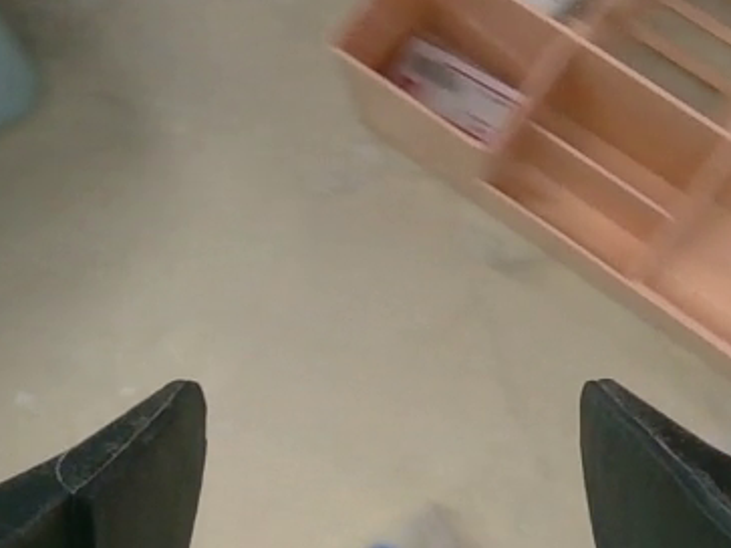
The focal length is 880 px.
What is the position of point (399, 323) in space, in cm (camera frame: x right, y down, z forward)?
(1.8, 2.5, 43.8)

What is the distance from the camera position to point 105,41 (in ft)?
1.596

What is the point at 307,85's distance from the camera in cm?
46.8

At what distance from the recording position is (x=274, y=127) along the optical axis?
0.466m

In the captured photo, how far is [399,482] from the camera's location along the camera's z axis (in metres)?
0.423

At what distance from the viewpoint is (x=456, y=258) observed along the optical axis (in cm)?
44.1

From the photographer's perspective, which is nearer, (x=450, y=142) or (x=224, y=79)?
(x=450, y=142)

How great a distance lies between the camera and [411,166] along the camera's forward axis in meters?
0.453

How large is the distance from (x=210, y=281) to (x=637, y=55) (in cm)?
24.8

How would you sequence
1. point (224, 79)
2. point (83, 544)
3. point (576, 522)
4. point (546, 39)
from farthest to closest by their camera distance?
point (224, 79)
point (576, 522)
point (546, 39)
point (83, 544)

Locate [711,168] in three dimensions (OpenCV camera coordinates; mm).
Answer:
(141, -43, 352)

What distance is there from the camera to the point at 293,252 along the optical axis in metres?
0.451

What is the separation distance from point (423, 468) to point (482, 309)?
0.083 m

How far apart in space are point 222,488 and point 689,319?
236mm

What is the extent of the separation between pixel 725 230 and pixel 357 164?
184 mm

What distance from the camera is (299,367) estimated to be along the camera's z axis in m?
0.440

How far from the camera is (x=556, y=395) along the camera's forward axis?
42.3cm

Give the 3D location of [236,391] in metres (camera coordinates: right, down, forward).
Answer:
(-0.064, 0.059, 0.441)

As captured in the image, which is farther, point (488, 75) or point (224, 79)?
point (224, 79)

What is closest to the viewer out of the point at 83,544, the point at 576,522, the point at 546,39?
the point at 83,544

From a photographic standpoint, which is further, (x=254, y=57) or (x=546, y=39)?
(x=254, y=57)

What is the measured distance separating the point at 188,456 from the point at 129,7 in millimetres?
407

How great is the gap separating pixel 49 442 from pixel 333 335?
154 mm
